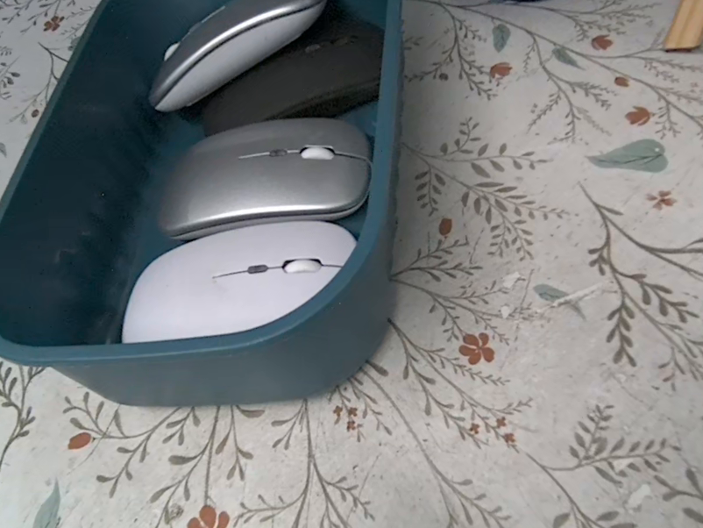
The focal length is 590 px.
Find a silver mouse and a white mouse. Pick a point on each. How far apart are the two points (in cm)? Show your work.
Silver mouse: at (287, 167), depth ≈ 26.9 cm
White mouse: at (270, 14), depth ≈ 29.0 cm
Difference in the image plane ≈ 7.7 cm
Depth difference = 29.0 - 26.9 = 2.1 cm
Distance = √(difference in the image plane² + depth difference²) = √(7.7² + 2.1²) = 8.0 cm
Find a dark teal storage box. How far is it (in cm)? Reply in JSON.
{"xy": [72, 241], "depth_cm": 26.9}
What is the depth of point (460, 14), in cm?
34.6
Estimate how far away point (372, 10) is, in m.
0.320
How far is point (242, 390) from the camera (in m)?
0.218
